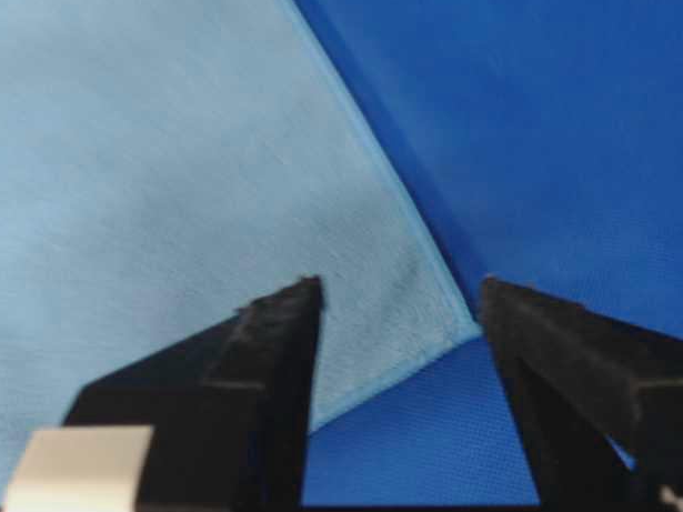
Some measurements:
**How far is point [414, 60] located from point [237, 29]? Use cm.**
6.9

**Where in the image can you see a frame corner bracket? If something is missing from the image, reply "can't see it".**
can't see it

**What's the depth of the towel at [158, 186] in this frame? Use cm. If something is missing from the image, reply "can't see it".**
25.9

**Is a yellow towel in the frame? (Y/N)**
N

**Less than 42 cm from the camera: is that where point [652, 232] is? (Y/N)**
Y

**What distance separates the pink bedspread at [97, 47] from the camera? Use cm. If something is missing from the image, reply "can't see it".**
can't see it

